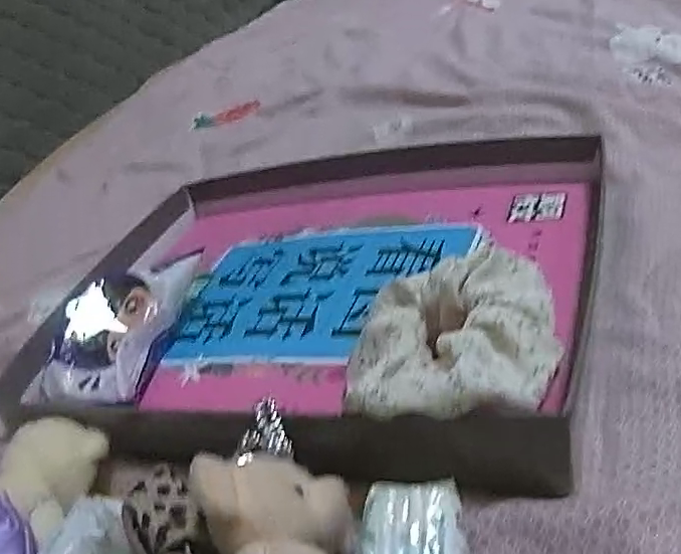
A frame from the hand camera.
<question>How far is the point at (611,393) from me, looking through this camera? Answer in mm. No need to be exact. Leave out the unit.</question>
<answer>209</answer>
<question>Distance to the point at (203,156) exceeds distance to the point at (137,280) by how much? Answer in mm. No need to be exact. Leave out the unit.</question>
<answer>242</answer>
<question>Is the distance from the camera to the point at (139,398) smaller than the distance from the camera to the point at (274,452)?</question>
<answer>no</answer>
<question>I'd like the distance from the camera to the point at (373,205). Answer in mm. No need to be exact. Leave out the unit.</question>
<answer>393</answer>
